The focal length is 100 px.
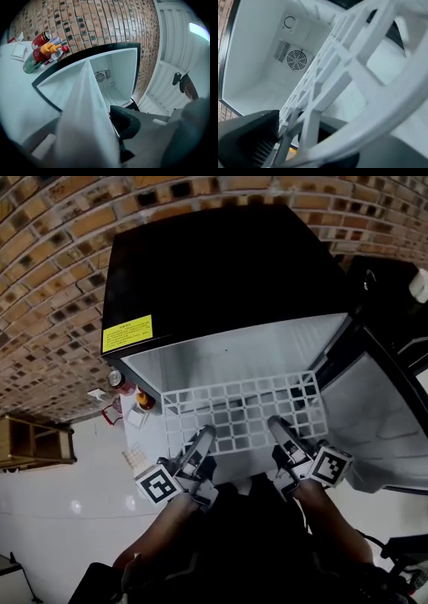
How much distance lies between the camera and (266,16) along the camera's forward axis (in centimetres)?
22.5

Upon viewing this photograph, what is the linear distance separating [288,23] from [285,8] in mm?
56

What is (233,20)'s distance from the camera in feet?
0.457

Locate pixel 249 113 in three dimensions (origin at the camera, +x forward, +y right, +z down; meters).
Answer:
(0.282, -0.228, 0.108)

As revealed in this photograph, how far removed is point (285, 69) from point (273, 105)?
0.157 metres

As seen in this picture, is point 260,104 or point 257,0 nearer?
point 257,0

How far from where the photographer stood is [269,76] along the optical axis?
428mm

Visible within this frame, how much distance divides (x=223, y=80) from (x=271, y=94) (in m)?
0.213

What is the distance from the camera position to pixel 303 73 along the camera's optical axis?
0.424 metres

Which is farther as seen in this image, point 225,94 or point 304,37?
point 304,37

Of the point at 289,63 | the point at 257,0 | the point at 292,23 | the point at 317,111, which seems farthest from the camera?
the point at 289,63

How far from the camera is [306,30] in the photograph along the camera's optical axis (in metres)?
0.346

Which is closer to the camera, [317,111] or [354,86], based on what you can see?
[317,111]

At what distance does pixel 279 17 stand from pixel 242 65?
0.217 metres

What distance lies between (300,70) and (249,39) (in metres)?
0.237

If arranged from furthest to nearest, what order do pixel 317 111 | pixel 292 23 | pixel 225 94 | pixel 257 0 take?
pixel 292 23 > pixel 225 94 > pixel 257 0 > pixel 317 111

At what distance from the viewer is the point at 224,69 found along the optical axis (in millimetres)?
194

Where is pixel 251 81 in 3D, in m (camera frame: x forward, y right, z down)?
(0.366, -0.293, 0.000)

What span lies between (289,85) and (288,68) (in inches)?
3.08

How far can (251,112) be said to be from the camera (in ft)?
0.952

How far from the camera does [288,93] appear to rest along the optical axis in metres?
0.462

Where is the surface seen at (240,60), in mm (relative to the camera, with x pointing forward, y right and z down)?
(230, -237, -61)

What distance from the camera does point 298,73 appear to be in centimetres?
42.4
